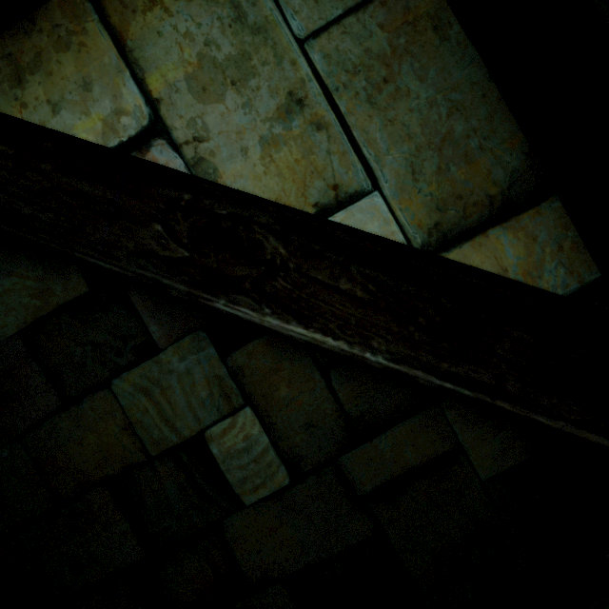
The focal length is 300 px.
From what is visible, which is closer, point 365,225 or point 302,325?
point 365,225

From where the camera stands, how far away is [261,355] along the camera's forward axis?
1.46 m

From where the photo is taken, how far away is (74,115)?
2.70ft

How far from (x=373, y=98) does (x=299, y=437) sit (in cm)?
137

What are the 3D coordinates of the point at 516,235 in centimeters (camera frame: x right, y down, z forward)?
(54, -18, 78)

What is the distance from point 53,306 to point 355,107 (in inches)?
63.4

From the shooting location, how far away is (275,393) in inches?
57.5

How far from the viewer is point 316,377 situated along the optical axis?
1.45 m

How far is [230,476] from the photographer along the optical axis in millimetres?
1486

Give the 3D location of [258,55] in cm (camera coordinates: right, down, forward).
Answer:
(-12, -65, 79)

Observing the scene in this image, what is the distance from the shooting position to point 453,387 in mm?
845

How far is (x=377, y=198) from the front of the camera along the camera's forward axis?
0.79m

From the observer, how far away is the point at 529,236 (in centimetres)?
78

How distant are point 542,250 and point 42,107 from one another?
54.3 inches

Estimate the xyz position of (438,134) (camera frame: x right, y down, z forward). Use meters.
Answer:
(0.34, -0.43, 0.78)

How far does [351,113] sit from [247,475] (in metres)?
1.55

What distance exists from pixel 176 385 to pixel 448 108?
1507 mm

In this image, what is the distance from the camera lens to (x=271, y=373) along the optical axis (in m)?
1.46

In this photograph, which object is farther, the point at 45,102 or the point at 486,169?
the point at 45,102

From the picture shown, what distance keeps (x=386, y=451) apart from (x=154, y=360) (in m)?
1.20
